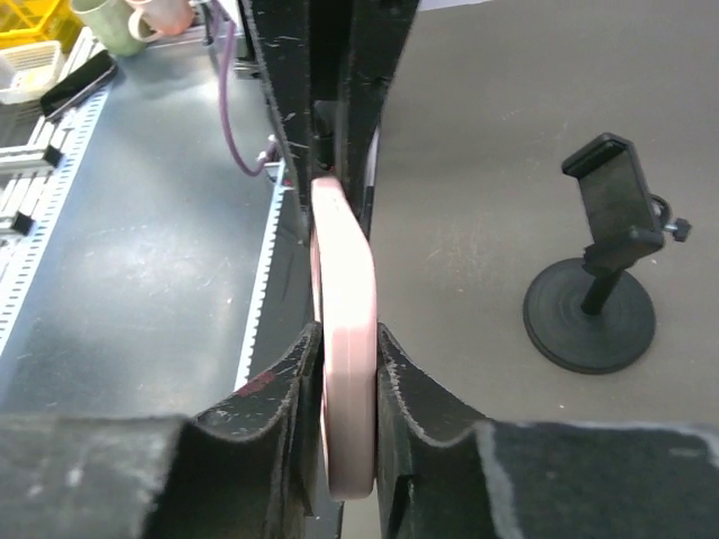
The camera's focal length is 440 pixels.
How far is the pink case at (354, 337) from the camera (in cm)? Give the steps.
Actual size ≈ 1.2 cm
Edge pixels: (325, 339), (376, 336)
Size in the image = √((376 − 325)² + (339 − 336)²) = 51 px
Depth = focal length × actual size / size in the image = 440 × 1.2 / 51 = 10.4 cm
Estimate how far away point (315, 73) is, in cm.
19.7
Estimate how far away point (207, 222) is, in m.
0.56
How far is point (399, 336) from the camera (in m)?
0.45
